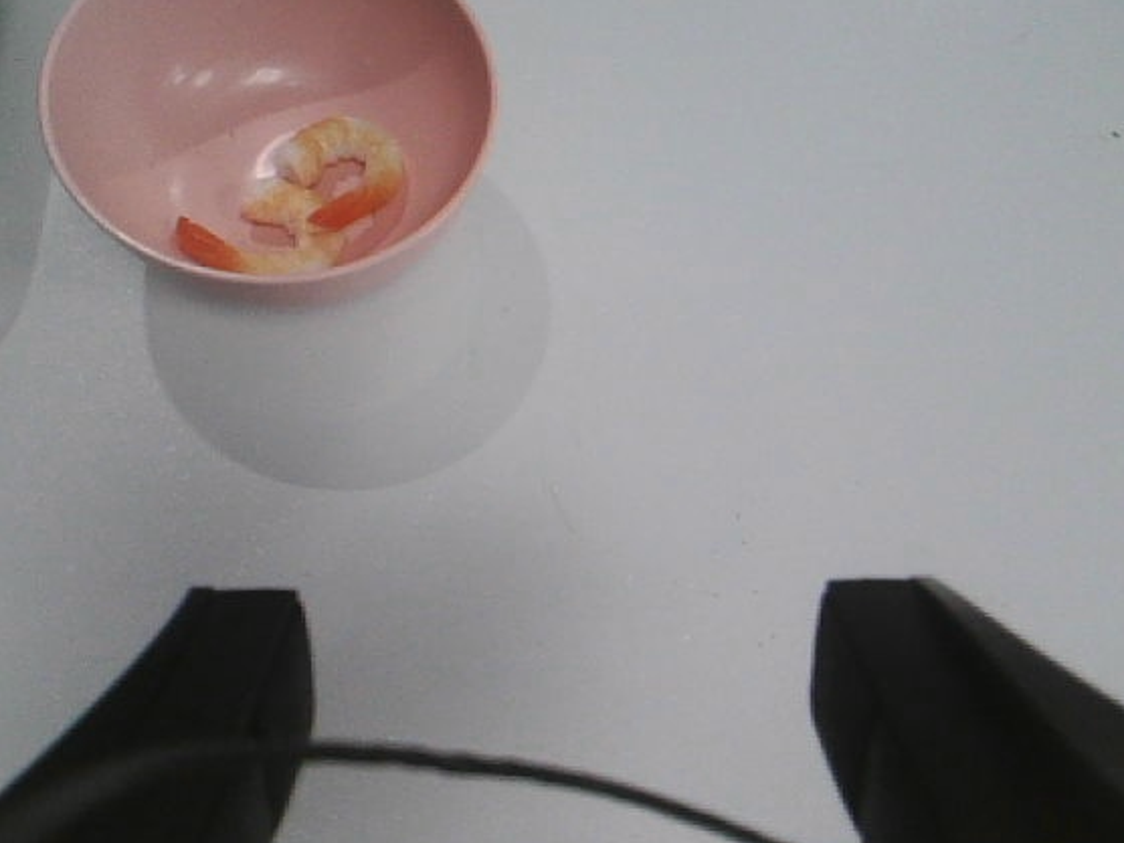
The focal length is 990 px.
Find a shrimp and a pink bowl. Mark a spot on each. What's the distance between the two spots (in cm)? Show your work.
Shrimp: at (342, 138), depth ≈ 35.1 cm
Pink bowl: at (231, 37), depth ≈ 34.3 cm
Offset in the image plane ≈ 4.9 cm
Depth offset = 35.1 − 34.3 = 0.8 cm
Straight-line distance = √(offset in the image plane² + depth offset²) = √(4.9² + 0.8²) = 5.0 cm
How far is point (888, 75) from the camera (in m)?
0.41
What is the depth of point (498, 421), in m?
0.33
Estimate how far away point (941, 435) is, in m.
0.35
